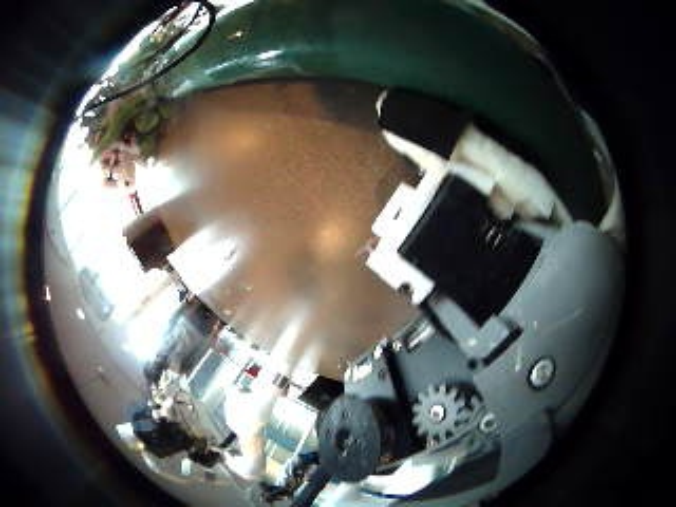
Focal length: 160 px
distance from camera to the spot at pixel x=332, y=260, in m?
0.090 meters
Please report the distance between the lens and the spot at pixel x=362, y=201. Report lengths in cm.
6.4 centimeters
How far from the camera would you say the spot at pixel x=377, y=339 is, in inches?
4.9 inches
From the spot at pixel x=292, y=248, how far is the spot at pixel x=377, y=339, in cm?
10.4 centimeters
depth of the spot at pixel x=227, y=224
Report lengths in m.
0.113 meters
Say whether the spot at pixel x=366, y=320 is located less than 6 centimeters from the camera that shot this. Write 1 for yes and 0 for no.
0
